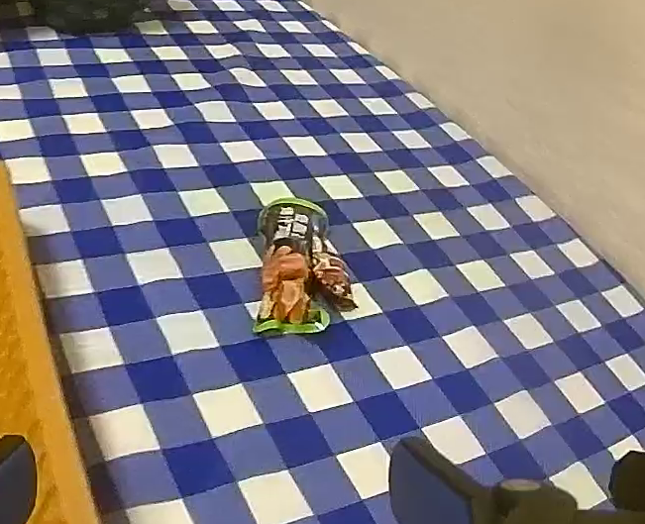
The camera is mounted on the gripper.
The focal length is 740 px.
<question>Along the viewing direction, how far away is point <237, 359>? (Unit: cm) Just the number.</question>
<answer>39.7</answer>
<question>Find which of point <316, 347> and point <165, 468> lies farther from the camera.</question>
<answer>point <316, 347></answer>
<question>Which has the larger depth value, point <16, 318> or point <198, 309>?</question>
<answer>point <198, 309></answer>
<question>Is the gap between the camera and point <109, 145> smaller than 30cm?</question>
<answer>No</answer>
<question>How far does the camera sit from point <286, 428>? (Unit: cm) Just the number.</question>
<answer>36.9</answer>
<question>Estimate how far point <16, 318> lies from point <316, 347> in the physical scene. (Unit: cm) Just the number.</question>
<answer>17.8</answer>
